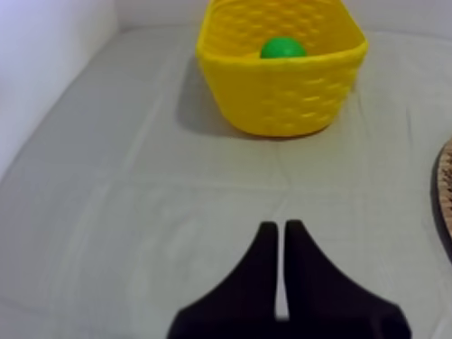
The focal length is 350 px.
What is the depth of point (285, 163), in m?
0.413
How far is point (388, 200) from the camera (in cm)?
36.6
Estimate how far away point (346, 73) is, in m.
0.372
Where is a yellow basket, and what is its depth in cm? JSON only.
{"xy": [279, 96], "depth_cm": 37.5}
